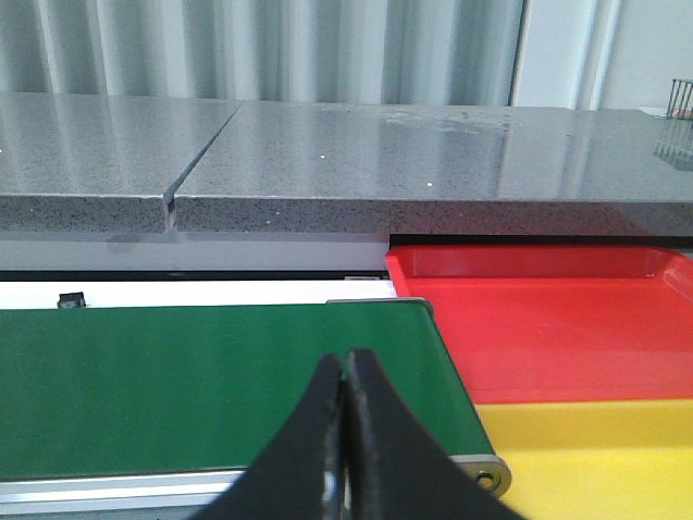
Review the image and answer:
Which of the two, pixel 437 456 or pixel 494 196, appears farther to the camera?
pixel 494 196

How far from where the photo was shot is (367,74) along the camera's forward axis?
1093mm

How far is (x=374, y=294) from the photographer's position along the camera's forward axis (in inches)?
21.52

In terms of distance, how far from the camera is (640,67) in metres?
1.10

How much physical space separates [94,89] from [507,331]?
1.00 m

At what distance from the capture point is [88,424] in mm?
272

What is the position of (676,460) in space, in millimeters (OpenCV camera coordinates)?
(213, 129, 353)

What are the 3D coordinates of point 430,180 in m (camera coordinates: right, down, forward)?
(0.094, -0.090, 0.598)

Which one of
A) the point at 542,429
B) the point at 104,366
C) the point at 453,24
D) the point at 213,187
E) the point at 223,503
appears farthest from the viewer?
the point at 453,24

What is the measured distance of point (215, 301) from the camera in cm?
52.4

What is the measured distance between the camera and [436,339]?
35.3 centimetres

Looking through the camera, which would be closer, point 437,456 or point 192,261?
point 437,456

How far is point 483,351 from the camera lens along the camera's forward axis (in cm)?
45.8

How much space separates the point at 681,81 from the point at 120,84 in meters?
1.14

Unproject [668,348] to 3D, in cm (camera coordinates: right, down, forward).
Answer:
(27.9, 7.7, 47.2)

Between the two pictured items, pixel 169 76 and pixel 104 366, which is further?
pixel 169 76

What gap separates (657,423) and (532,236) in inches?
9.93

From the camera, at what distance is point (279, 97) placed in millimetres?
1152

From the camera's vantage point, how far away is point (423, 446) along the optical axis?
3.05 inches

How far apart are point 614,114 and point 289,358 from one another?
984 mm

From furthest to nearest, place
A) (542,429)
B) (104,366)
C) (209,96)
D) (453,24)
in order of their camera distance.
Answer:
1. (209,96)
2. (453,24)
3. (542,429)
4. (104,366)

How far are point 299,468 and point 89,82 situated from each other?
121.3cm

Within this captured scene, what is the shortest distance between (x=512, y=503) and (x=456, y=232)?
0.29 m
